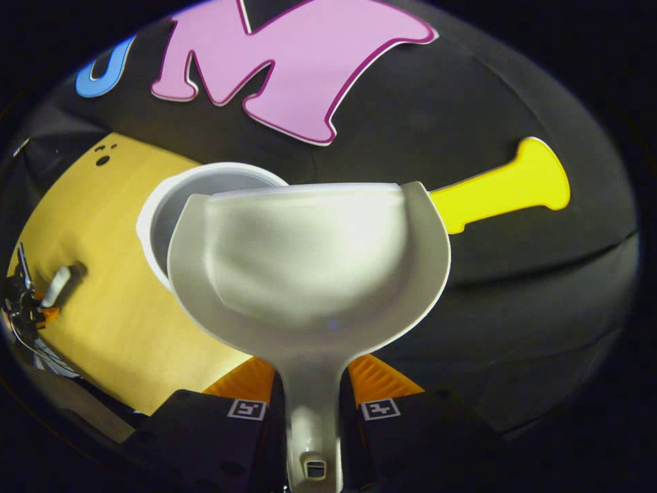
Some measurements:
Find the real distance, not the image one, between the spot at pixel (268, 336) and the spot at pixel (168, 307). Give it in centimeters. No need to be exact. About 35 cm
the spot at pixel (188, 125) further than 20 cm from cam Yes
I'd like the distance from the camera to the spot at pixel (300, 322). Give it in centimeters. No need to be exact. About 15 cm
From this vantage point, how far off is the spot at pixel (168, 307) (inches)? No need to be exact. About 13 in
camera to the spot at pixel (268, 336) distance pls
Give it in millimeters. About 130 mm
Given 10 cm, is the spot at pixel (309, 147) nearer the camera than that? No
